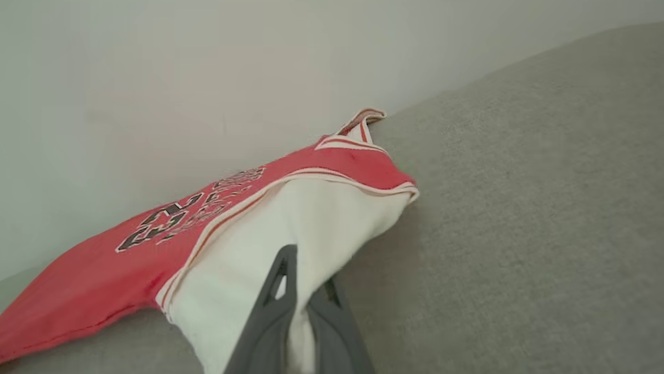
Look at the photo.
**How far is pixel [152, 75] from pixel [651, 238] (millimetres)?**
about 512 millimetres

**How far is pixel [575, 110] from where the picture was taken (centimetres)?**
about 27.9 centimetres

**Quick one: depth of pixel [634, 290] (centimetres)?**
about 16.3 centimetres

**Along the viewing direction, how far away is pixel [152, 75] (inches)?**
about 17.5 inches

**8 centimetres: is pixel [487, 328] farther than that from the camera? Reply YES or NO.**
YES

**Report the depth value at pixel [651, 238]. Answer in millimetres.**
about 180 millimetres

